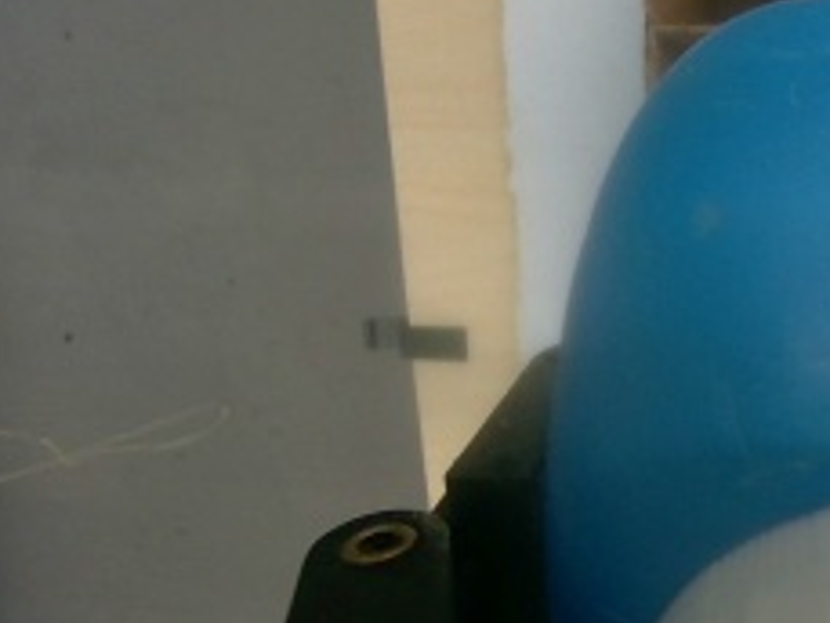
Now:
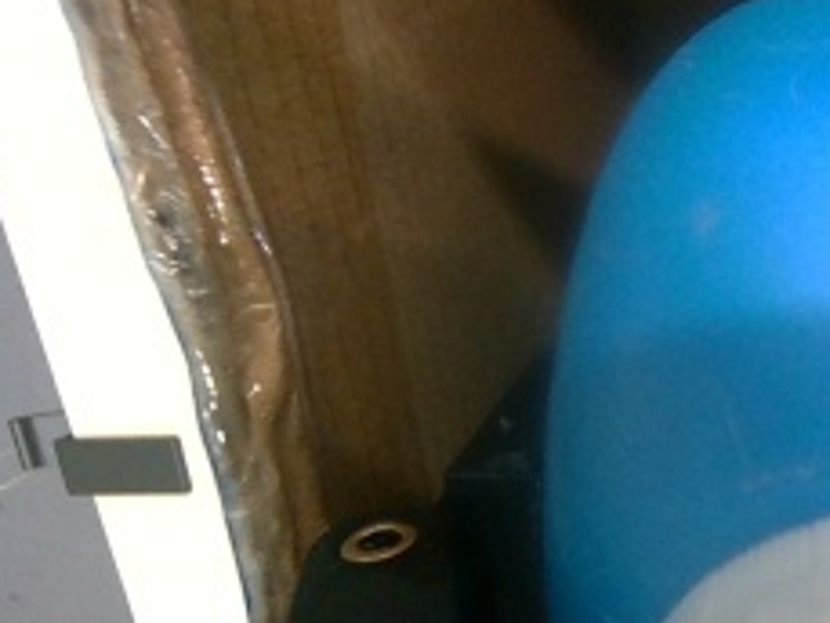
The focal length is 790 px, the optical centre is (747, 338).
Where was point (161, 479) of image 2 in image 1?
[452, 353]
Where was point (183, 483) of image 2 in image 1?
[463, 356]
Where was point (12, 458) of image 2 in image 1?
[363, 341]
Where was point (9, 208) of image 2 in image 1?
[404, 199]
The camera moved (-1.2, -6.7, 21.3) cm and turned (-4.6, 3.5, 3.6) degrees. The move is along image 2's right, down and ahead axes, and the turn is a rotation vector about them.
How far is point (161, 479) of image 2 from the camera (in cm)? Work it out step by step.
Match in image 1: (452, 353)
Lens distortion: small
Without the rotation = (452, 353) rotated by (4.6, -3.5, -3.6) degrees = (395, 310)
Shift in x = 395 - 161 = 234 px
Pixels from centre = 395 - 747 = -352 px
Depth = (focal length · move right - pixels from centre · move ahead) / shift = (790 · (-1.2) - (-352) · 21.3) / 234 = (-948 - (-7497.6)) / 234 = 6549.6 / 234 = 28.0 cm
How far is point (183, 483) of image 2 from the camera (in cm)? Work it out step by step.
Match in image 1: (463, 356)
Lens distortion: small
Without the rotation = (463, 356) rotated by (4.6, -3.5, -3.6) degrees = (407, 312)
Shift in x = 407 - 183 = 224 px
Pixels from centre = 407 - 747 = -340 px
Depth = (focal length · move right - pixels from centre · move ahead) / shift = (790 · (-1.2) - (-340) · 21.3) / 224 = (-948 - (-7242)) / 224 = 6294 / 224 = 28.1 cm
